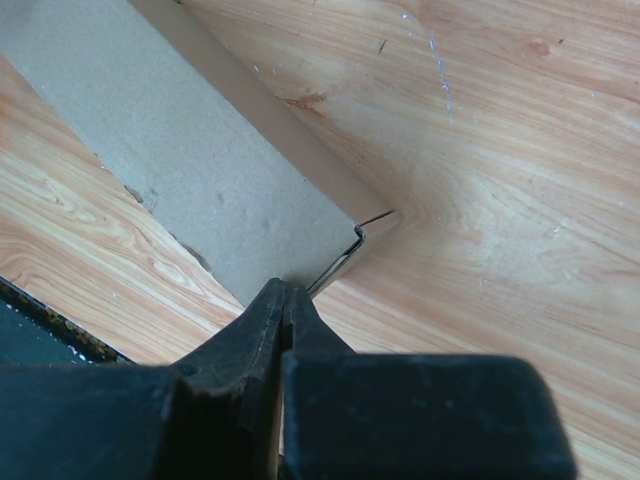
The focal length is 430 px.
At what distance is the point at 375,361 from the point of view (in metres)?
0.034

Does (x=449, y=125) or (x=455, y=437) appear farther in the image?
(x=449, y=125)

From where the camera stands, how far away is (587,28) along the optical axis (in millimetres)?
189

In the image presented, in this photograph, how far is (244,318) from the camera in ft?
0.344

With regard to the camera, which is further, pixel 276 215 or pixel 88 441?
pixel 276 215

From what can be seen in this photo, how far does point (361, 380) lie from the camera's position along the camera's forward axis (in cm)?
3.3

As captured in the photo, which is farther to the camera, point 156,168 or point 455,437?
point 156,168

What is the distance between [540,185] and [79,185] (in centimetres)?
28.0

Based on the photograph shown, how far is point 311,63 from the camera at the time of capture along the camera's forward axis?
0.744 feet

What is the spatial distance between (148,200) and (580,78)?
0.625 ft

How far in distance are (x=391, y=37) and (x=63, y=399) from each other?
8.70 inches

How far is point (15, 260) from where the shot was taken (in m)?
0.315

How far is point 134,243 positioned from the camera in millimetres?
278

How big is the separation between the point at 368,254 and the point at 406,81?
0.090 m

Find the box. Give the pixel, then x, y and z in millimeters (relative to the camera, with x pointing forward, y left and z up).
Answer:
(175,150), at (151, 52, 32)

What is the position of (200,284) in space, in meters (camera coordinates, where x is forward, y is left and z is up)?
(0.267, 0.075, -0.028)

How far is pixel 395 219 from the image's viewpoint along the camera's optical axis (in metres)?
0.217

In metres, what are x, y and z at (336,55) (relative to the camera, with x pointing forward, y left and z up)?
(0.222, -0.008, 0.096)
